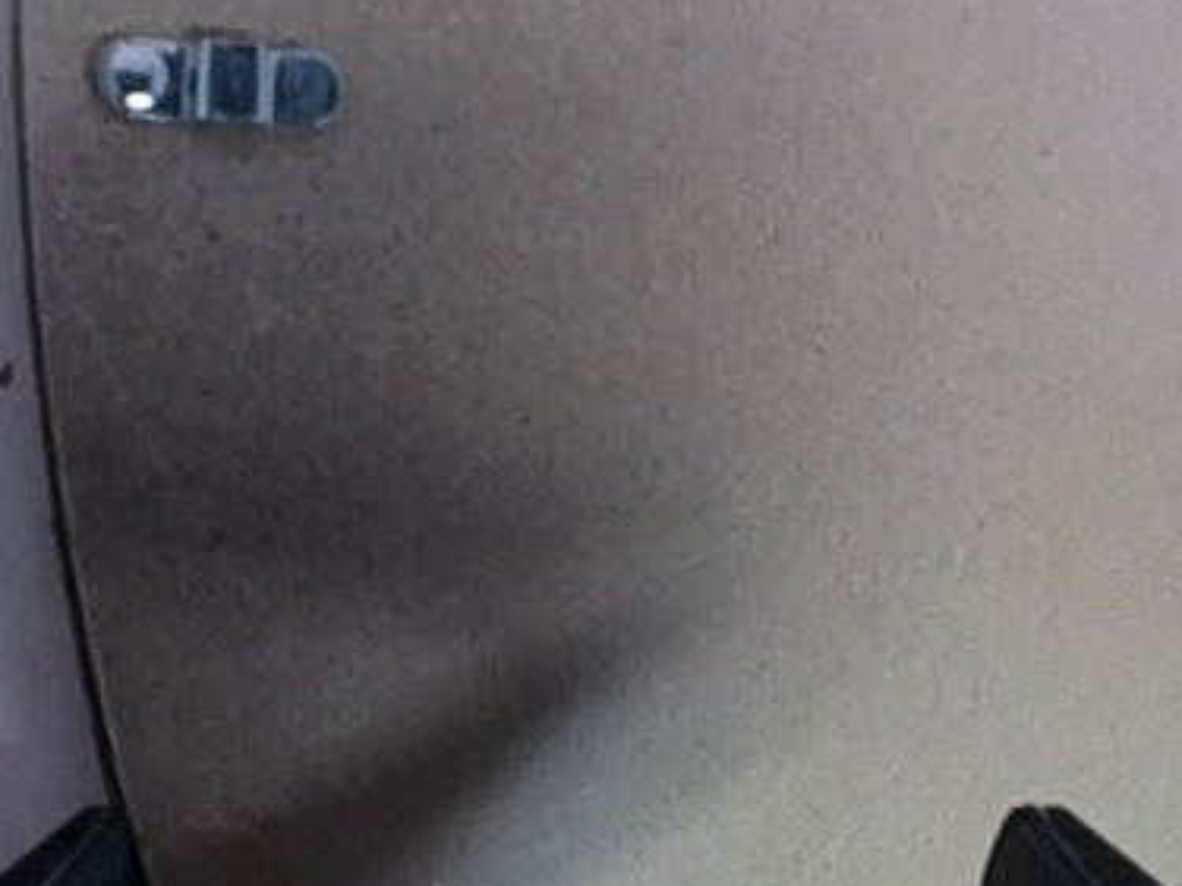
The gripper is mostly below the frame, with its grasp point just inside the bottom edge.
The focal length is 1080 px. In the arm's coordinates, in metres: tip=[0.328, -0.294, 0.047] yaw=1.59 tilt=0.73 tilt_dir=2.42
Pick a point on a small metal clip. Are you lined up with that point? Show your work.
Small metal clip: pixel (212, 74)
Where the gripper would land, going straight down: (414, 765)
Error right in the image ≈ -0.026 m
Error up in the image ≈ 0.085 m
Image right, in the arm's axes = (cos(yaw), sin(yaw)) = (cos(1.59), sin(1.59)) = (-0.019, 1.000)
Image up, in the arm's axes = (-sin(yaw), cos(yaw)) = (-1.000, -0.019)
Move = error right × image right + error up × image up = -0.026 × (-0.019, 1.000) + 0.085 × (-1.000, -0.019) = (-0.085, -0.028) m
Goal = tip + move = (0.328, -0.294) + (-0.085, -0.028) = (0.243, -0.322) m
Length of the move = √((-0.085)² + (-0.028)²) = 0.089 m
Lined up (within 0.02 m)? 0.089 ≥ 0.02, so no
